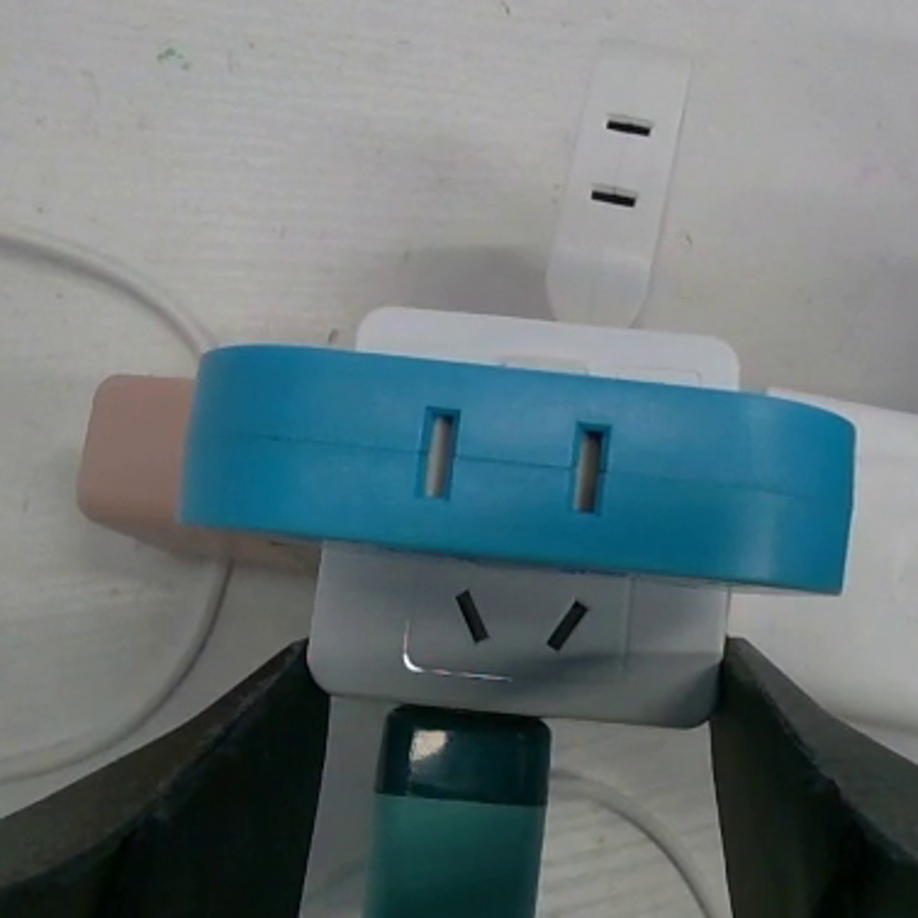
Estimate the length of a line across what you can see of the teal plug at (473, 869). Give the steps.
True size ≈ 2.4 cm
Edges: (370, 859), (538, 876)
Apparent size = √((538 − 370)² + (876 − 859)²) = 169 px
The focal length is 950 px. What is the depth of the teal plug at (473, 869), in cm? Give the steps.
Depth = focal length × true size / apparent size = 950 × 2.4 / 169 = 13.5 cm
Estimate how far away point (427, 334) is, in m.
0.14
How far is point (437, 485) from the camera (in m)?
0.10
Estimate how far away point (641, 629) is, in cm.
13.3
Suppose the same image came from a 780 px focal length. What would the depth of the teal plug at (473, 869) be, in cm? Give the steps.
Depth = focal length × true size / apparent size = 780 × 2.4 / 169 = 11.1 cm
